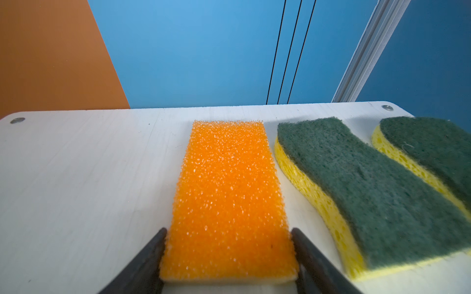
Q1. To slide the green-topped sponge at column 395, row 226 horizontally in the image until it touches the orange-topped rectangular foam sponge at column 228, row 242, which way does the green-topped sponge at column 395, row 226 move, left or right?
A1. Left.

Q2. From the wrist camera's view, if the gripper slides right, is it moving away from or toward the green-topped sponge at column 395, row 226?
A2. Toward.

